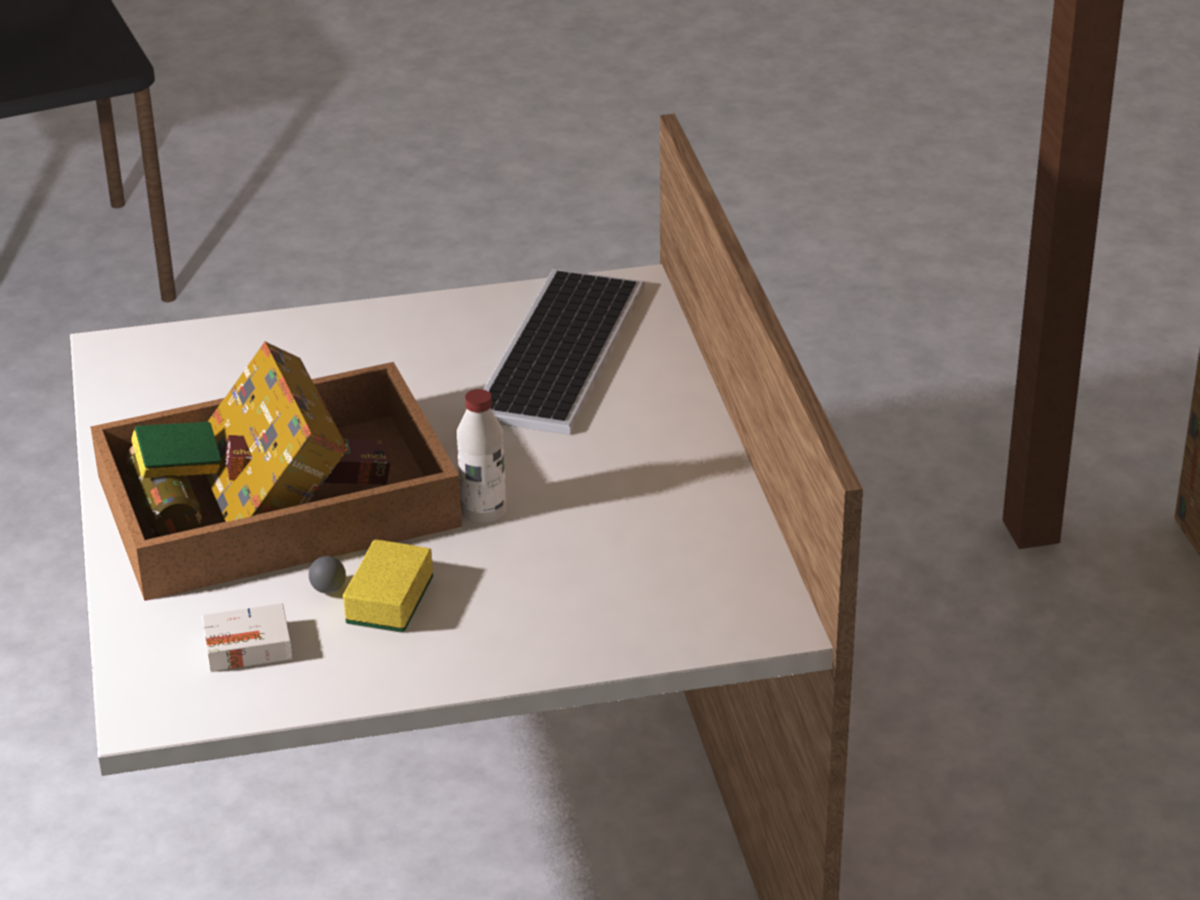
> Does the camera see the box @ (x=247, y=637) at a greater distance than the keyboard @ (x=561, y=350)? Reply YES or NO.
NO
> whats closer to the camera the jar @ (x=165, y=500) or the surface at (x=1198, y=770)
the jar @ (x=165, y=500)
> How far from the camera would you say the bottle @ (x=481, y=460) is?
2.91 meters
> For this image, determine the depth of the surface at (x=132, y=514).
2.86 meters
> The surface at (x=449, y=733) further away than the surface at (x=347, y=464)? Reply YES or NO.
YES
